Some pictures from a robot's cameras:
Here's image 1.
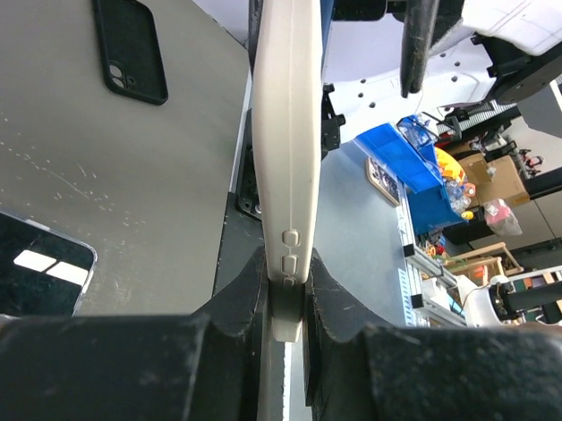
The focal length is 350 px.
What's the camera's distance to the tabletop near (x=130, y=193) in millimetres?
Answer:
It's about 365 mm away.
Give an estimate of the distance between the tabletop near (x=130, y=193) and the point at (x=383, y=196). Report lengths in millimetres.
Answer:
About 653 mm, straight-line.
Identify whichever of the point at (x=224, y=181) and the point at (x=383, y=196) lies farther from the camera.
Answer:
Farther: the point at (x=383, y=196)
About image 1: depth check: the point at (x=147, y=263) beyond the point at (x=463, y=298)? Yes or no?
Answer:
no
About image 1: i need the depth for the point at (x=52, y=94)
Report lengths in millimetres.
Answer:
Roughly 340 mm.
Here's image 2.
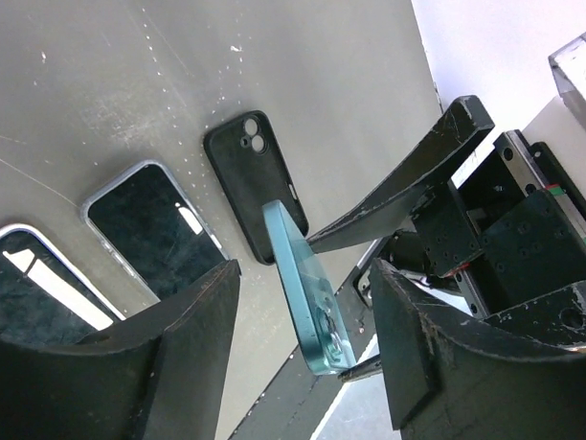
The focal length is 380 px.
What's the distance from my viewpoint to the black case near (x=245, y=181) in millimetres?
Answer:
Depth: 377 mm.
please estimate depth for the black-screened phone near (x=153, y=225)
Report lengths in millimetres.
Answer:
About 311 mm from the camera.
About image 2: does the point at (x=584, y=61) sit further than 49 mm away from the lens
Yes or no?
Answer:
yes
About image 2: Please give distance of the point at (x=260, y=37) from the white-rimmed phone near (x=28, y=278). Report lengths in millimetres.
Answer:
About 294 mm apart.
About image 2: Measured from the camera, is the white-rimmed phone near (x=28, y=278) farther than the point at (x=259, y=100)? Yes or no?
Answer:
no
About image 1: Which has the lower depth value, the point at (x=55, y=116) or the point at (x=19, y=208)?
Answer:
It's the point at (x=19, y=208).
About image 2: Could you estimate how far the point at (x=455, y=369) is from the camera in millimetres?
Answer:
63 mm, roughly.
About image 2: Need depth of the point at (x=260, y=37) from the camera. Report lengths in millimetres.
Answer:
The camera is 376 mm from the point at (x=260, y=37).
